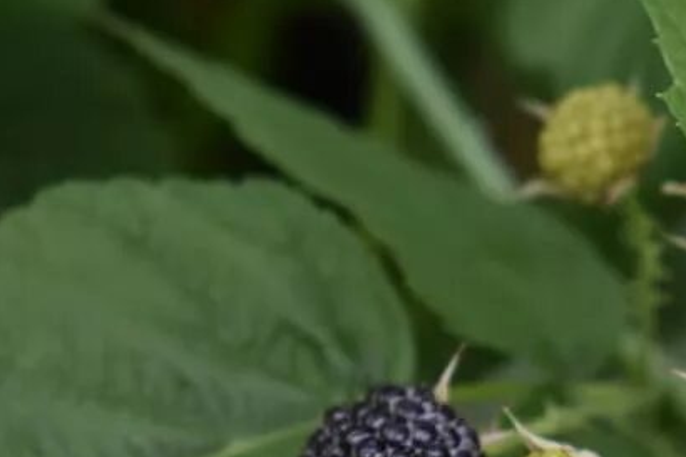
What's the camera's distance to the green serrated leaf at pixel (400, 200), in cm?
Approximately 19.7 centimeters
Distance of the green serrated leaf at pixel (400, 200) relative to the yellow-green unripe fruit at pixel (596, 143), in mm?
Approximately 18 millimeters
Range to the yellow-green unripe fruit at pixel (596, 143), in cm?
Approximately 18.8 centimeters
